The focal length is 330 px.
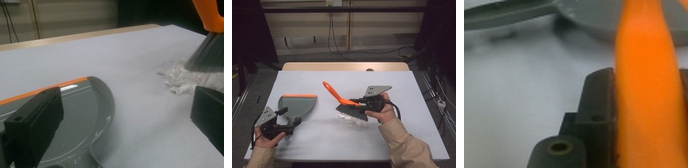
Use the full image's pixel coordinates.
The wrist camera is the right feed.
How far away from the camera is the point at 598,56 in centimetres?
31.5

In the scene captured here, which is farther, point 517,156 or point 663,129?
point 517,156

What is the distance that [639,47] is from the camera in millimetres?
91

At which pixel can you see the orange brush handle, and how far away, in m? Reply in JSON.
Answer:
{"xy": [646, 68], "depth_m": 0.090}

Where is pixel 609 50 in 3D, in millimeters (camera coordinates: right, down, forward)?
(33, -33, 319)

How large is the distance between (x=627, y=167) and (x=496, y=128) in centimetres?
20.6

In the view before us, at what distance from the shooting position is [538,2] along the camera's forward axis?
1.096 ft

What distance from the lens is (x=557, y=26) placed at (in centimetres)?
36.4

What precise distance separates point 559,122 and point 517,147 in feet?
0.121

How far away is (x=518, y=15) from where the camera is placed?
12.94 inches

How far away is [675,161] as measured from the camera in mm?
78

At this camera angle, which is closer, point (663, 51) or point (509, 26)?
point (663, 51)

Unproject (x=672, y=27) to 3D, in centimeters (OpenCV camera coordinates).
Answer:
(9.9, -5.8, 32.4)

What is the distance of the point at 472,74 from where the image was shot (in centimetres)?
32.7

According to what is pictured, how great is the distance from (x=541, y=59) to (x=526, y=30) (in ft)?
0.188

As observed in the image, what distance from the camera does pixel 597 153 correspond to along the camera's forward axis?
0.255 feet

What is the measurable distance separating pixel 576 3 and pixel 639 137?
1.021 feet

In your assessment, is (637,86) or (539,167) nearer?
(539,167)
